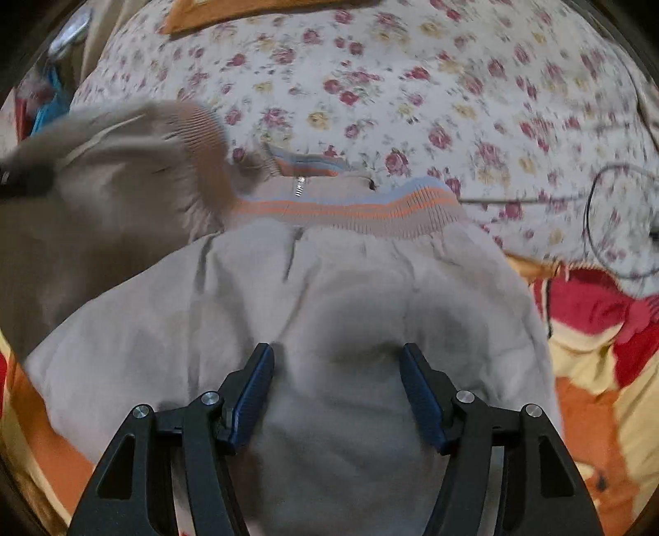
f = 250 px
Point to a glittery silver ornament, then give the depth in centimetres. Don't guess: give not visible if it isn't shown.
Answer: not visible
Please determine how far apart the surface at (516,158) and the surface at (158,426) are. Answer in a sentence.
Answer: From the surface at (516,158) to the surface at (158,426) it is 38.1 centimetres.
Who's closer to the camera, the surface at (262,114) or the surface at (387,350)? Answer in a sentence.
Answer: Between the surface at (262,114) and the surface at (387,350), the lens is nearest to the surface at (387,350).
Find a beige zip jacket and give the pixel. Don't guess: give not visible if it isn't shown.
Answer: (329,288)
